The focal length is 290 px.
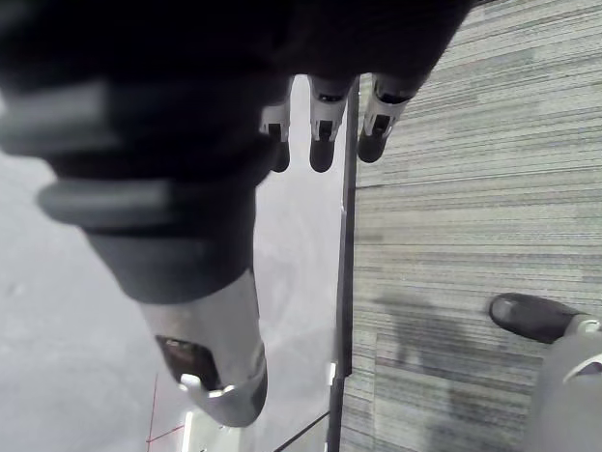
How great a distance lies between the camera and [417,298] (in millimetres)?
597

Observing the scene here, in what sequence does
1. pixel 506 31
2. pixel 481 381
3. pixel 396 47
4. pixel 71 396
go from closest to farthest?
pixel 396 47, pixel 71 396, pixel 481 381, pixel 506 31

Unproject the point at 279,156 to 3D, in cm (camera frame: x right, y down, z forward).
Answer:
(-1.1, -3.6, 15.3)

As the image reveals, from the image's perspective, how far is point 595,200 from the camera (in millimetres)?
492

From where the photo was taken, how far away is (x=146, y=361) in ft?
0.858

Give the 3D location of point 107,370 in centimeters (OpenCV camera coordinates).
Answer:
(-16.1, 12.0, 23.2)

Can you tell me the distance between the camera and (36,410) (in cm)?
19.0

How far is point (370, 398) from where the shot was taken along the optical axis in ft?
1.969

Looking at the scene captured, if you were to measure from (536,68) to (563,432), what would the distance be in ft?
2.061

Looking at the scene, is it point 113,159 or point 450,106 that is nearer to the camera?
point 113,159

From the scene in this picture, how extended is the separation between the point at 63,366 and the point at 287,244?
0.315 meters

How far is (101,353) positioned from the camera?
0.229 m

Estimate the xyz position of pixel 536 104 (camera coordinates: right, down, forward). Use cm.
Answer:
(43.7, -22.5, 56.3)

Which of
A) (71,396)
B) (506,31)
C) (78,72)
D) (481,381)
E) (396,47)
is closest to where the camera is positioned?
(78,72)

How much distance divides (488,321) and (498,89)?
0.451 metres

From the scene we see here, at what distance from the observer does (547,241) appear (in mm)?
513

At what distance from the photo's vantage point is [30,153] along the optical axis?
41mm

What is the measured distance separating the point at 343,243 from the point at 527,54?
0.512 metres

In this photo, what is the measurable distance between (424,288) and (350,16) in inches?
24.23

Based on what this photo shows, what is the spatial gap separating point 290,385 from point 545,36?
0.798 m

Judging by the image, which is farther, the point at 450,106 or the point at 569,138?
the point at 450,106

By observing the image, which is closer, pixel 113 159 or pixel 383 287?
pixel 113 159

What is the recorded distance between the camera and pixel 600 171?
49.7 centimetres
